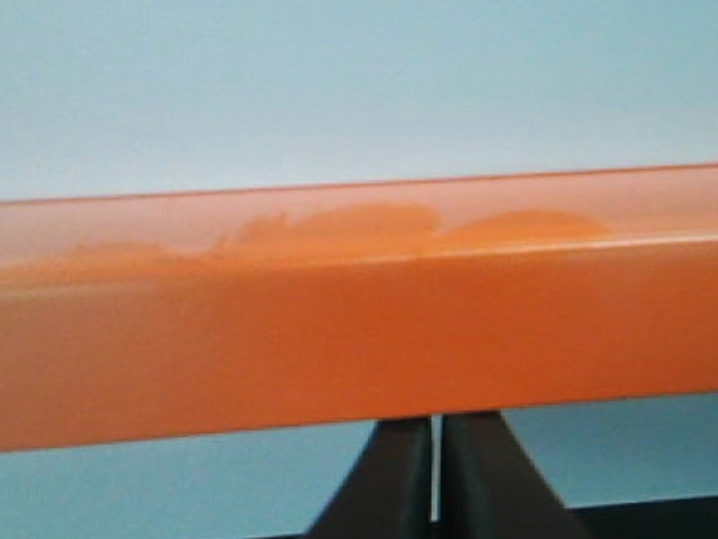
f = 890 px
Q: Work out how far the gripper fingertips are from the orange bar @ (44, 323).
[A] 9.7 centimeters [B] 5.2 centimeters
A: B
